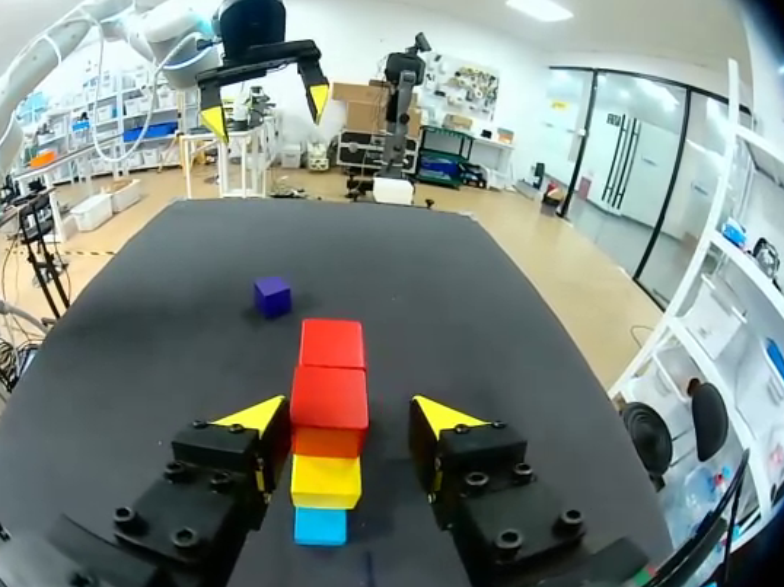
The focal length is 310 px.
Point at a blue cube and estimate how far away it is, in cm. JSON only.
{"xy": [319, 526], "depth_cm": 13.6}
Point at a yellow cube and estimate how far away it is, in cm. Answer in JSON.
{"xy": [327, 482], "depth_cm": 11.2}
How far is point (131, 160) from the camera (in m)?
3.271
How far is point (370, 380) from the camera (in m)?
0.268
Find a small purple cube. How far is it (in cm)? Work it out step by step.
Pixel: (271, 292)
Edge pixels: (271, 277), (274, 318)
Apparent span = sqrt((274 - 271)**2 + (318 - 277)**2) = 41 px
Real span ~ 4.4 cm
Depth = focal length * real span / apparent span = 310 * 4.4 / 41 = 33.3 cm
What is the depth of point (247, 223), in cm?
50.2
